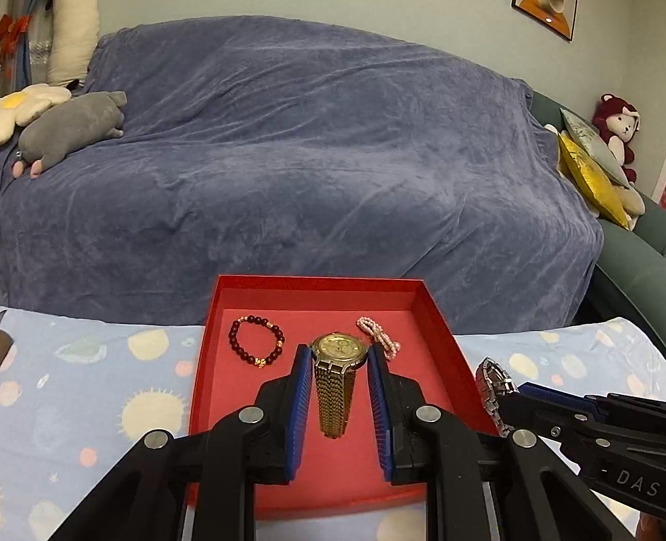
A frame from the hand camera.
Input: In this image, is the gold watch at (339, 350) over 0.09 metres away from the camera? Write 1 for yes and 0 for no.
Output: 1
